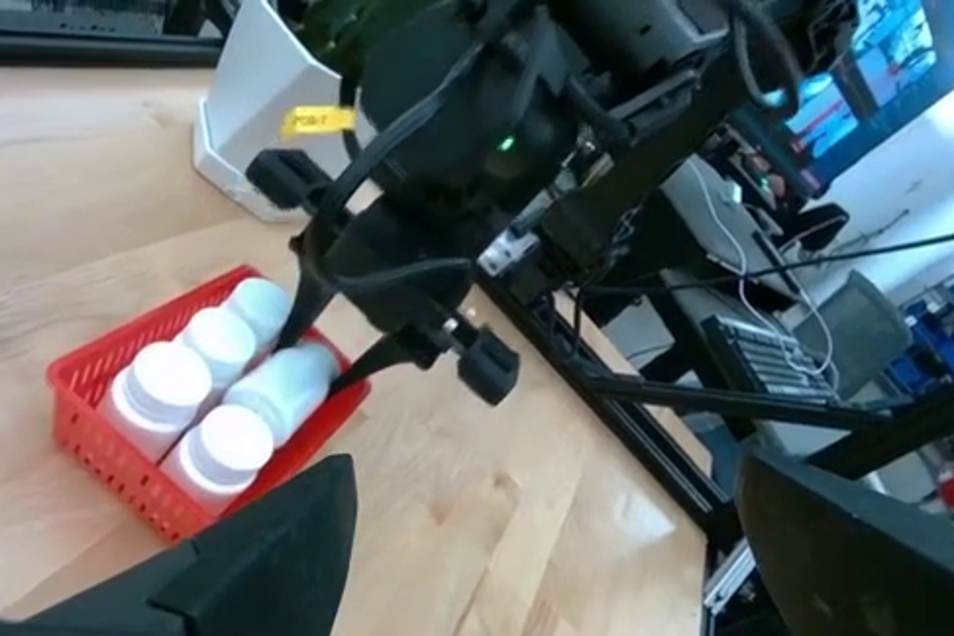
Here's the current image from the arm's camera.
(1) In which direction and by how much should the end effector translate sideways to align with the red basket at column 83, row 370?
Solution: 19.7cm to the left.
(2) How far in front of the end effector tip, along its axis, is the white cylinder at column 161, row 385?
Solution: 17.6cm.
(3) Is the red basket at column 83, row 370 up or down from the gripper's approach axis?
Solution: Down.
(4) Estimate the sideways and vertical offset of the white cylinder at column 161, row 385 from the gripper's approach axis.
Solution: 16.1cm to the left, 5.7cm down.
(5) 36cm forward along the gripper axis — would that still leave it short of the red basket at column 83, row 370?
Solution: No.
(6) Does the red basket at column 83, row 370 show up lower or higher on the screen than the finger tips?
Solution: Higher.
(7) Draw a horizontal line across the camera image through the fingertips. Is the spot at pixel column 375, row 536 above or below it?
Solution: Below.
